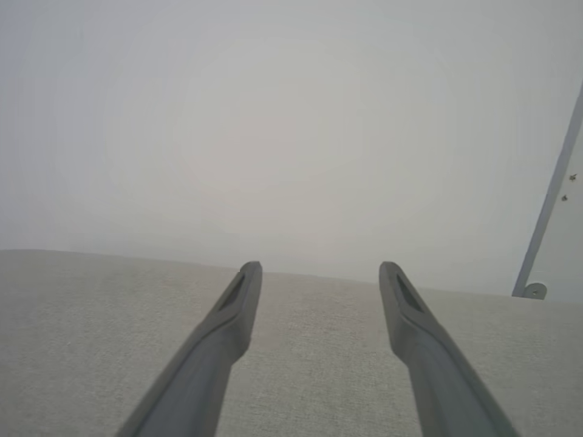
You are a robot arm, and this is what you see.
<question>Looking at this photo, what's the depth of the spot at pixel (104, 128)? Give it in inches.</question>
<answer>About 22.3 inches</answer>
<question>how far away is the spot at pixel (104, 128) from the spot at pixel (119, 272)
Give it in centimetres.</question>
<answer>About 29.3 centimetres</answer>
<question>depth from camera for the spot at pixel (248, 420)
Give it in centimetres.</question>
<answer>About 21.8 centimetres</answer>
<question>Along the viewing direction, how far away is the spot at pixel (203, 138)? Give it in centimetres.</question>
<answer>About 53.4 centimetres</answer>
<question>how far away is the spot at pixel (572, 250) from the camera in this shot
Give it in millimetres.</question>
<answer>About 484 millimetres</answer>
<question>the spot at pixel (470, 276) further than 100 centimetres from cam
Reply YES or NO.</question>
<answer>NO</answer>
